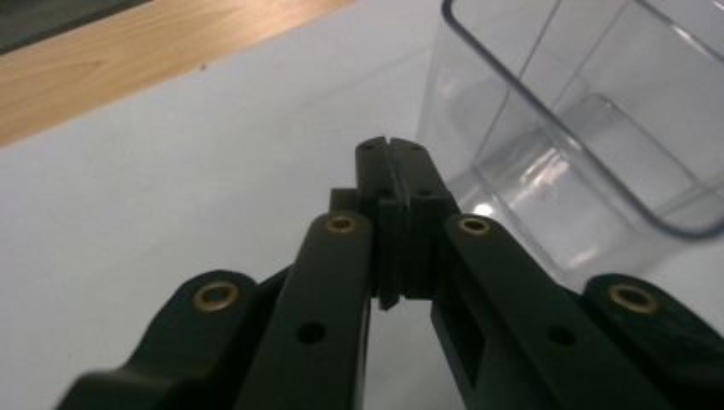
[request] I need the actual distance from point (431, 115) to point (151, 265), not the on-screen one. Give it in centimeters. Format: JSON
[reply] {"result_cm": 14.5}
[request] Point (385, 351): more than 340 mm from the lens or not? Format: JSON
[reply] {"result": false}
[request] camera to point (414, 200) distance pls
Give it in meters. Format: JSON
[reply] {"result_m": 0.087}
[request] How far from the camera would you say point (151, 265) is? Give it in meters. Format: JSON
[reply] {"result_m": 0.155}
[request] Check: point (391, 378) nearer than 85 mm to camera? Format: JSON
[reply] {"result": false}
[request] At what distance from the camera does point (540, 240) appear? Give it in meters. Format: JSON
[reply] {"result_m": 0.158}
